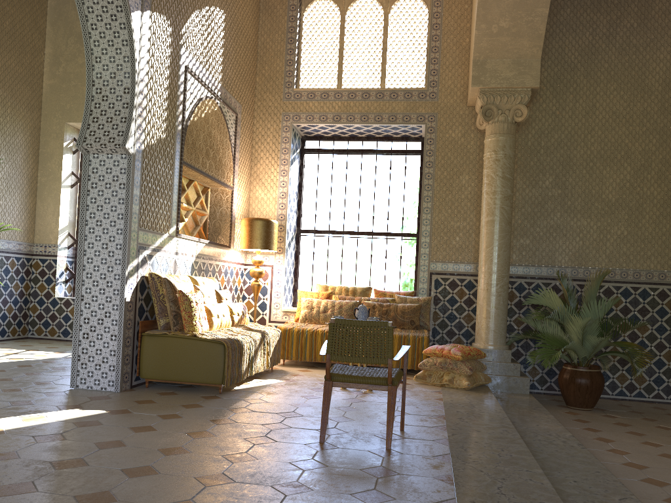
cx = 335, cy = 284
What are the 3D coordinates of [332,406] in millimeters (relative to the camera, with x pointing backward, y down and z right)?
(-7372, 1557, -37)

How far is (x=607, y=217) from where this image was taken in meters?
11.3

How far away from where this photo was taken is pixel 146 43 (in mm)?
7802

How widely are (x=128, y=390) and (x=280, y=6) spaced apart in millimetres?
8922

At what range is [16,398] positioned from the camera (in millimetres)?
6858

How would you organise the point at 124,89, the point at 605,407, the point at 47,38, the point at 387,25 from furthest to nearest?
the point at 47,38 → the point at 387,25 → the point at 605,407 → the point at 124,89

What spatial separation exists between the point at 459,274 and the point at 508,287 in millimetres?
1173

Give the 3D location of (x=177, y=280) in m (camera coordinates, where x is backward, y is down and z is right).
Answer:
(-8.44, -0.05, -2.29)

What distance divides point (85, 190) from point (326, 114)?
6.04 meters

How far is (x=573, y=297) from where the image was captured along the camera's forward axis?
10.4 metres

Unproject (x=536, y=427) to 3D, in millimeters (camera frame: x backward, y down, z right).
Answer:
(-7620, 1885, 2638)

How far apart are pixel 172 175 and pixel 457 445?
5748 mm

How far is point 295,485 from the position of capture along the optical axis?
435 cm

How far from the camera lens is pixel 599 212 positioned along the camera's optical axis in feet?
37.2

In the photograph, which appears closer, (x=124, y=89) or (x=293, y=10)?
(x=124, y=89)

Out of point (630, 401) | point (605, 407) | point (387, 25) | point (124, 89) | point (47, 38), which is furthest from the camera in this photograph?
point (47, 38)

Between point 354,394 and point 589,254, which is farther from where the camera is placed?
point 589,254

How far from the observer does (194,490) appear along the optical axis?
413 centimetres

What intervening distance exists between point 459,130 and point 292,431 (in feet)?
26.3

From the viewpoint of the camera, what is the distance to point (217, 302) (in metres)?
9.62

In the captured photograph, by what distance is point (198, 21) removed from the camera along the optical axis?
30.9 ft

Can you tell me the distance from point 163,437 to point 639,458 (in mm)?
5564

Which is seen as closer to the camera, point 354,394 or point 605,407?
point 354,394
